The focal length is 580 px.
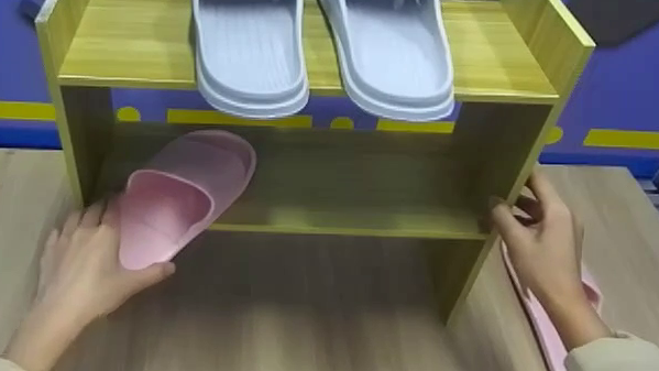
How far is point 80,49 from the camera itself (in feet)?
1.49

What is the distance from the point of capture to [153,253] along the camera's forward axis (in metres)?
0.52

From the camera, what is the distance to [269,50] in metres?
0.46

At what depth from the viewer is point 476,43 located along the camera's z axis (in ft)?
1.74

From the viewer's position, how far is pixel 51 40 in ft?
1.36

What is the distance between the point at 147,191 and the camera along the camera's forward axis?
0.56 metres

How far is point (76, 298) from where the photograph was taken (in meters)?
0.43

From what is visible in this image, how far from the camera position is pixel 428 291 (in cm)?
77.3

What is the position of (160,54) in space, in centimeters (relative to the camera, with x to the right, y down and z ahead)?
(-13.9, -10.7, 46.0)

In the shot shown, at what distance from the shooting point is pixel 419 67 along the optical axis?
47.0 cm
